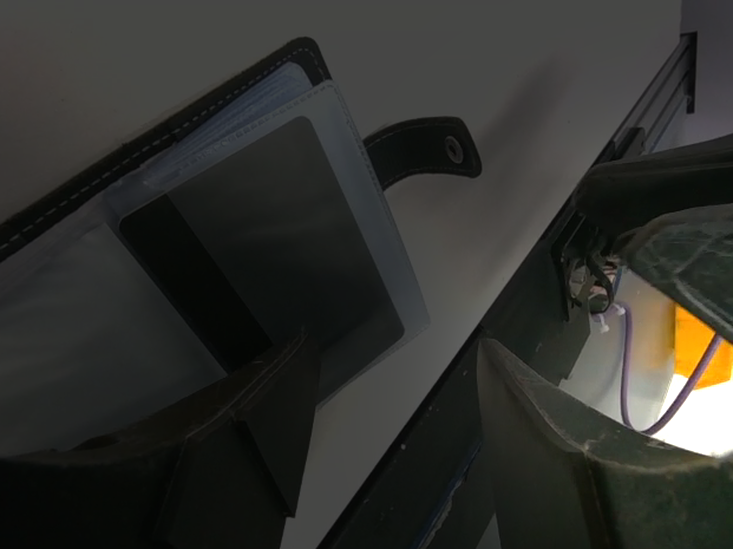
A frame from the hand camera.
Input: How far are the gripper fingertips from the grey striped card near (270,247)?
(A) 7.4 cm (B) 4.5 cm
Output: (B)
